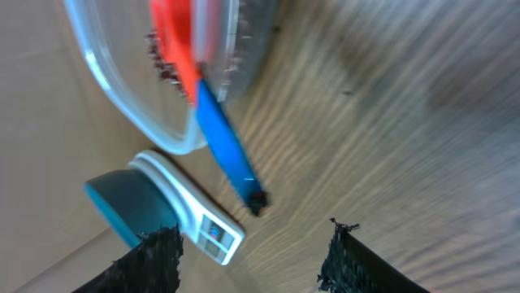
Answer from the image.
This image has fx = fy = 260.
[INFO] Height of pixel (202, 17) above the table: 7.5cm
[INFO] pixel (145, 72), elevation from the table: 4.7cm
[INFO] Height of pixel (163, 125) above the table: 6.5cm
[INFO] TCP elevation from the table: 10.2cm
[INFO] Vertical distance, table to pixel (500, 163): 0.0cm
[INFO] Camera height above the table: 14.1cm
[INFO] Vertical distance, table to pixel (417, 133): 0.0cm
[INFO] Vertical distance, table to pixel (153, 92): 5.2cm
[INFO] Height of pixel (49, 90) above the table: 4.6cm
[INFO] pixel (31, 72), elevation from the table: 5.9cm
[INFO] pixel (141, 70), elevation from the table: 4.9cm
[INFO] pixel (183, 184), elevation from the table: 1.6cm
